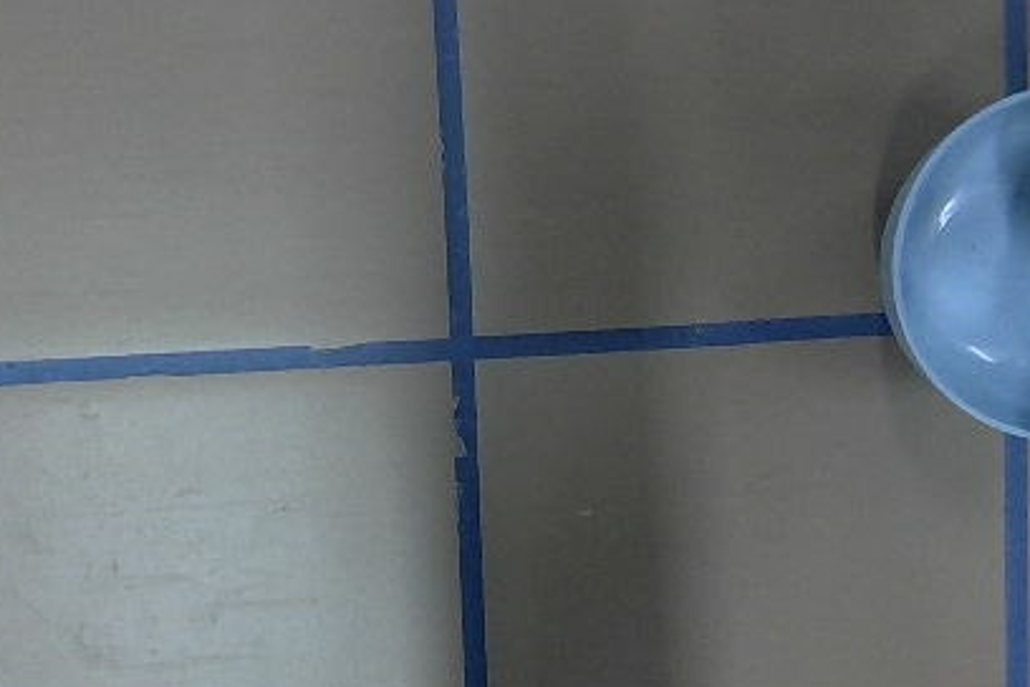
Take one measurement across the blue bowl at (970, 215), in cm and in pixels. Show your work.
Physical size ≈ 12.7 cm
Opposite edges: (988, 423), (1018, 94)
Apparent size = √((1018 - 988)² + (423 - 94)²) = 330 px
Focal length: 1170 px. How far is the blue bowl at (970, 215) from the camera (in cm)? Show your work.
Depth = focal length · physical size / apparent size = 1170 · 12.7 / 330 = 45.0 cm
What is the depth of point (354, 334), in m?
0.495
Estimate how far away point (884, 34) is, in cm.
49.3
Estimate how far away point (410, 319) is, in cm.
49.6
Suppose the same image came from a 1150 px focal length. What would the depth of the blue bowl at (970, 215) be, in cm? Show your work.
Depth = focal length · physical size / apparent size = 1150 · 12.7 / 330 = 44.3 cm
